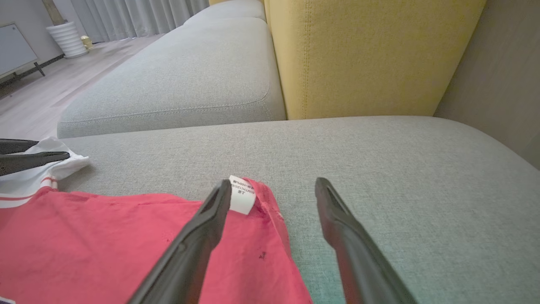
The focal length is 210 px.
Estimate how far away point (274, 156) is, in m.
0.244
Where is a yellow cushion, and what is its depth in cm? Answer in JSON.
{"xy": [371, 54], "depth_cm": 33.1}
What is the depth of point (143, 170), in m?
0.236
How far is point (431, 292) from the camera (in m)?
0.132
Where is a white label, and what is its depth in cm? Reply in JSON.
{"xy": [241, 194], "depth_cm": 16.6}
